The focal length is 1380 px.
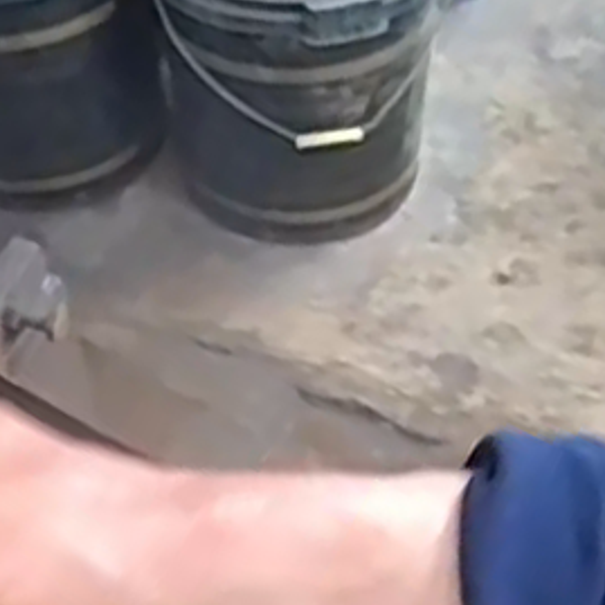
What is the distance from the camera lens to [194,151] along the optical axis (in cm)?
184.6

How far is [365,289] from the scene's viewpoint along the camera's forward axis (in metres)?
1.773

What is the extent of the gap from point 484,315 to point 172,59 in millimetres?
518

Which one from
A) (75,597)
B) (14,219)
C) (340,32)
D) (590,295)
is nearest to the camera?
(75,597)

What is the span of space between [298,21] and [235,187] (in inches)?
14.36

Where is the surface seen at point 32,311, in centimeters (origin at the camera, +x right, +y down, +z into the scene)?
(-14.2, 0.5, 71.7)

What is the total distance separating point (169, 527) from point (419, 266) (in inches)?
62.33

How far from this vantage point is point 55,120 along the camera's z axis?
5.864 feet

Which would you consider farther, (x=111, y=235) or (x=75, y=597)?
(x=111, y=235)

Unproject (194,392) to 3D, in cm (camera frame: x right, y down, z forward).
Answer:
(-12.8, 10.6, 162.1)

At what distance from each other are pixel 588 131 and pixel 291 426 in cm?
69.9

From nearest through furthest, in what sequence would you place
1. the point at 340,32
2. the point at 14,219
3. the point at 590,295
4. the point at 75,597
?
the point at 75,597 → the point at 340,32 → the point at 590,295 → the point at 14,219

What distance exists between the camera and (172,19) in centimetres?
164.6

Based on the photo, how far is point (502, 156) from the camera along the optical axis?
196.1cm

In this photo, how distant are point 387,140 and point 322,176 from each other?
0.102 meters

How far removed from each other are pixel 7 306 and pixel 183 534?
18.71 inches

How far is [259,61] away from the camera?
160.6 cm

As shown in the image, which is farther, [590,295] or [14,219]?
[14,219]

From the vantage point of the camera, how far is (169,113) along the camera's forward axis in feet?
6.019

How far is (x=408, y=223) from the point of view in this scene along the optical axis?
74.42 inches

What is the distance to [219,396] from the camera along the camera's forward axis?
1.618 m

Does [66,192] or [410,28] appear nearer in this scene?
[410,28]

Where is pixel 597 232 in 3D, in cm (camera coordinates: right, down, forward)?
(38.1, -9.0, 182.7)
